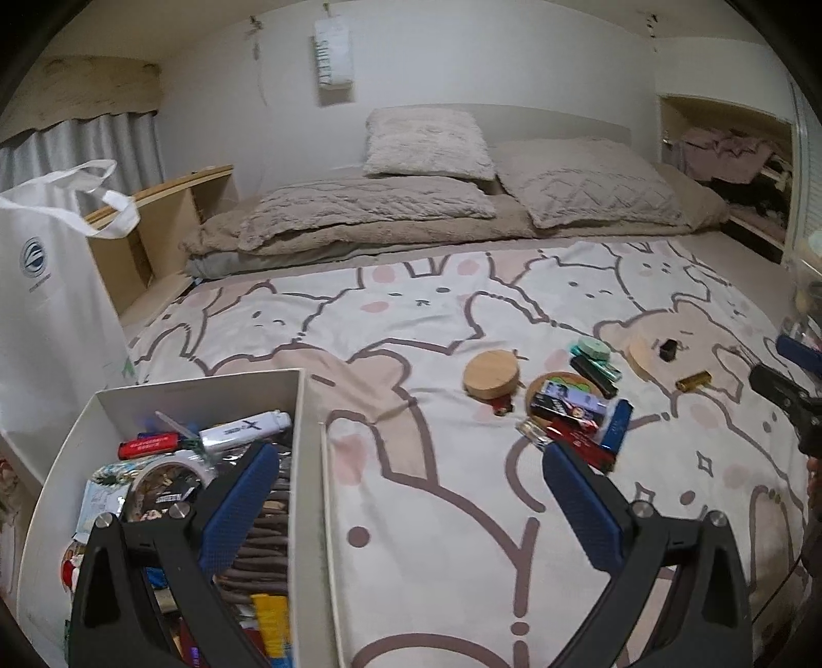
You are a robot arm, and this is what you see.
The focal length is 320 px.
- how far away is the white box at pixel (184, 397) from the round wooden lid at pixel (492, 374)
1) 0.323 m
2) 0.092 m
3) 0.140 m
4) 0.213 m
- 1)
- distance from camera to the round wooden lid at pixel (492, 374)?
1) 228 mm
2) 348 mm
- 2)
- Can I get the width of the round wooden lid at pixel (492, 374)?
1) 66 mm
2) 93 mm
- 1)
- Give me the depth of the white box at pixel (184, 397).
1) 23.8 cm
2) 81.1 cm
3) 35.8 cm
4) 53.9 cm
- 1)
